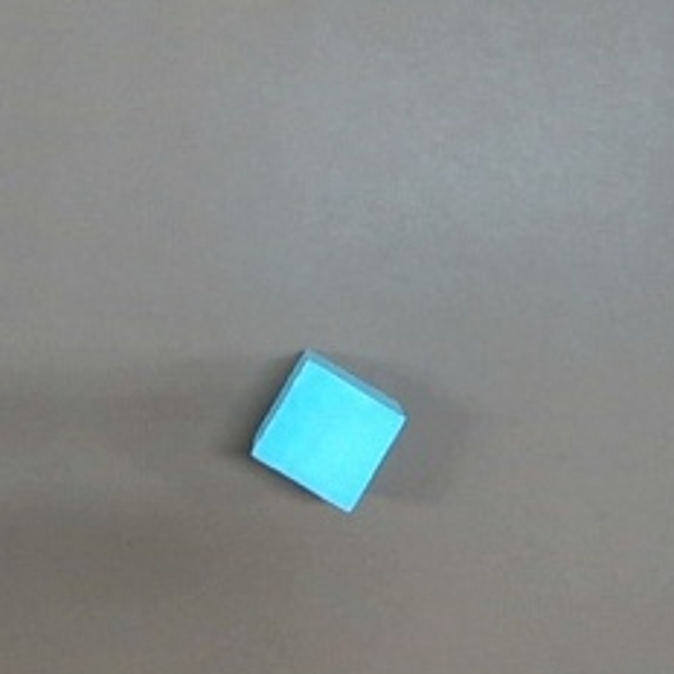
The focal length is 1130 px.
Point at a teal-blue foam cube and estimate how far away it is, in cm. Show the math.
Pixel: (329, 431)
Endpoints: (274, 400), (380, 461)
Size in the image = sqrt((380 - 274)^2 + (461 - 400)^2) = 122 px
Physical size: about 6.3 cm
Distance from the camera = focal length * physical size / size in the image = 1130 * 6.3 / 122 = 58.4 cm
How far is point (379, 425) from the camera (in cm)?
58.4
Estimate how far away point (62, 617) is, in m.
0.647
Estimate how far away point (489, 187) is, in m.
0.635
